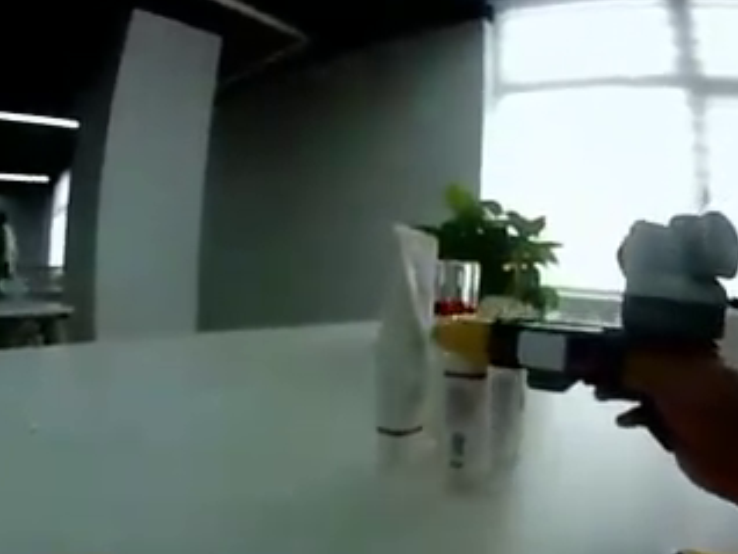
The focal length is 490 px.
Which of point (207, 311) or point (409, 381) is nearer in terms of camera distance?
point (409, 381)

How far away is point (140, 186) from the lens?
2620mm

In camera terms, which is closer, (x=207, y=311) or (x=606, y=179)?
(x=606, y=179)

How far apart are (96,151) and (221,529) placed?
2.88 m

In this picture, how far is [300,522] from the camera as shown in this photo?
26.4 cm

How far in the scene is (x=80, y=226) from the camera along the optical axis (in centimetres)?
257.7

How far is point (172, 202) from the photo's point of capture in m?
2.80

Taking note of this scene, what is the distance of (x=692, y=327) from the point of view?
224 millimetres

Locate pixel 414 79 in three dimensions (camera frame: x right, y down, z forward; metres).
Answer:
(0.261, -1.206, 2.815)

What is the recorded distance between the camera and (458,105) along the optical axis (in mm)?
2631

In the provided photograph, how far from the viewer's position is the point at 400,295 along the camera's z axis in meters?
0.35

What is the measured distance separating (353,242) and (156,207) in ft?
3.99

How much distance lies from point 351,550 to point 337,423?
24.6 centimetres

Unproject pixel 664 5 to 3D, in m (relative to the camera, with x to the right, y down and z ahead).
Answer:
(1.545, -1.538, 2.009)

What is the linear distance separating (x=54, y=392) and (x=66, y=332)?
260.9cm

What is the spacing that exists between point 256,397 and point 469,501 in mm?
335

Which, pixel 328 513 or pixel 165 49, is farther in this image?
pixel 165 49

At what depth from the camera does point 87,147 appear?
8.563 ft

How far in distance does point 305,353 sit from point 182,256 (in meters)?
2.20

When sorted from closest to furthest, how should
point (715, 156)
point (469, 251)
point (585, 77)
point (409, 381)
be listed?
point (409, 381) → point (469, 251) → point (715, 156) → point (585, 77)

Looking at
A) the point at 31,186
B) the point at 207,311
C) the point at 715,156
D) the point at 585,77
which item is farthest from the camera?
the point at 31,186

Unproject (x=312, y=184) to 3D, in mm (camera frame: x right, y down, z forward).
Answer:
(-378, -622, 3230)

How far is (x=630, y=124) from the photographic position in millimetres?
2139
